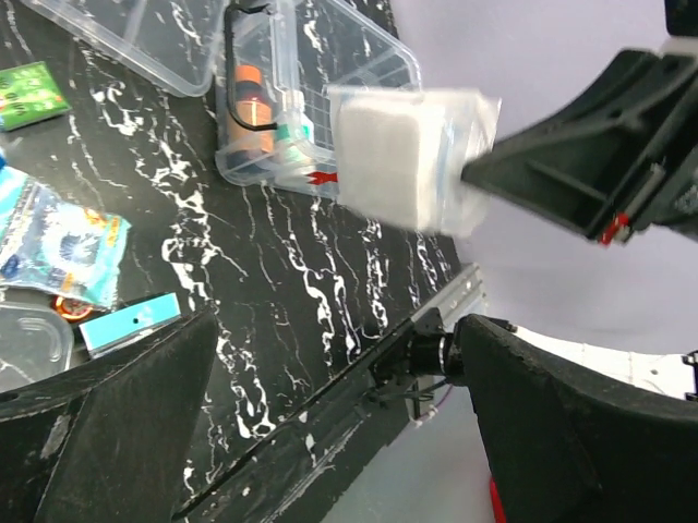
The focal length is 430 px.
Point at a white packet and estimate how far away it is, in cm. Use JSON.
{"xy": [406, 144], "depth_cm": 24.1}
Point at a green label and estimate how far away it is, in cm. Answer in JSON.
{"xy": [33, 98], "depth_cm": 28.8}
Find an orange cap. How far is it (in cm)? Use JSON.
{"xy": [245, 73], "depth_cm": 41.0}
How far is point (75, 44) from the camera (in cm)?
33.3
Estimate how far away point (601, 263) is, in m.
0.712
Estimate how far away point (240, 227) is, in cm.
43.4
